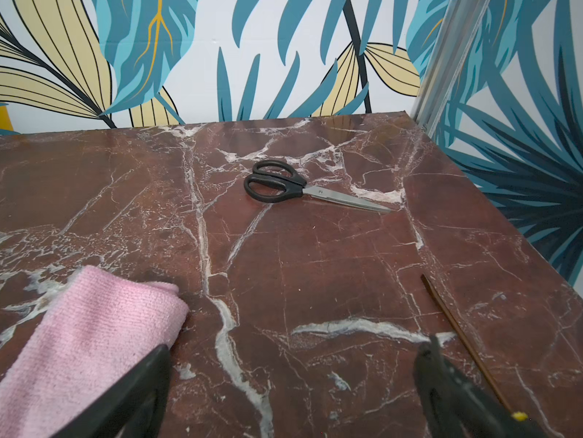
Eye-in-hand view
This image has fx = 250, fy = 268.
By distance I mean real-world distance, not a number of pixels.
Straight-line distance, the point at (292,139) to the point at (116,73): 268 mm.
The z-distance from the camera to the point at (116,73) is 353 mm.
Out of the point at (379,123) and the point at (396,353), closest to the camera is the point at (396,353).
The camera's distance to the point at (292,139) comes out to 367 mm.
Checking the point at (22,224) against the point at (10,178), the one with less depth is the point at (22,224).
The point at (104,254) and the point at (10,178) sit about 197 mm from each other.
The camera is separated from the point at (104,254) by 235 mm.
